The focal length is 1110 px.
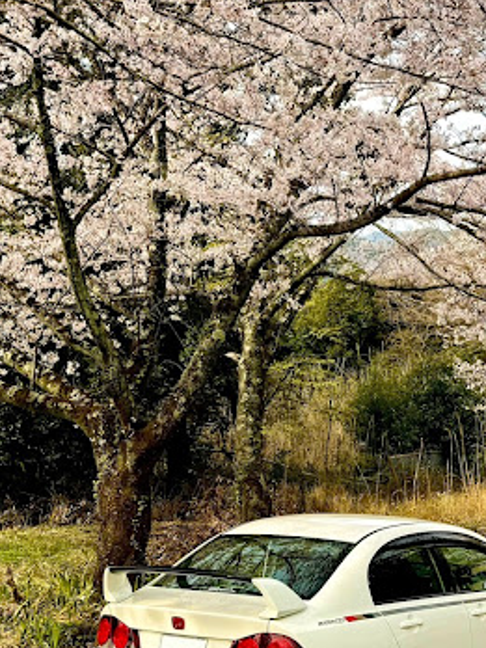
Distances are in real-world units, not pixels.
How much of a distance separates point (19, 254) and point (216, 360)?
11.4 ft

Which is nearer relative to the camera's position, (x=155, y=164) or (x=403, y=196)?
(x=403, y=196)

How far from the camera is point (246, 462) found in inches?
494

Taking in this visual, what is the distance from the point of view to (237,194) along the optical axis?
33.1ft

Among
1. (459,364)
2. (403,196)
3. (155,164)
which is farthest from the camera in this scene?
(459,364)

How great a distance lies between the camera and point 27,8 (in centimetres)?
700

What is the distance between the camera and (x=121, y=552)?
9.28 m

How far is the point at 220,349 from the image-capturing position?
944 centimetres

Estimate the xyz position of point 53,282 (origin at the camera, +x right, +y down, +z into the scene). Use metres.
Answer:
(-2.10, -0.48, 12.48)

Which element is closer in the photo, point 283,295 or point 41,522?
point 283,295

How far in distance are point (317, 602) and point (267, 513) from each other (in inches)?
284

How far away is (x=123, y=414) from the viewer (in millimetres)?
9389

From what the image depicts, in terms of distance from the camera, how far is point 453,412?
20.0m

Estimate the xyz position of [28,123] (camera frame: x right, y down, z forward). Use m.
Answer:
(-1.80, -1.69, 9.33)

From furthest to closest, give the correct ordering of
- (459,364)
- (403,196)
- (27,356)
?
(459,364)
(27,356)
(403,196)

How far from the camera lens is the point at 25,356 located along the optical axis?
14.7m

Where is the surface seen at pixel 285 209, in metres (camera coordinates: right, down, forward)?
(0.37, -0.99, 9.46)

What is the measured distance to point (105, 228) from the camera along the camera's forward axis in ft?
39.2

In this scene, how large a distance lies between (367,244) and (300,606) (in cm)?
1240

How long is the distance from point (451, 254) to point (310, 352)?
3.71 m

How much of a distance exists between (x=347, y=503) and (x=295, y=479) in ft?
4.94

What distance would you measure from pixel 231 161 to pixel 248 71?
109cm
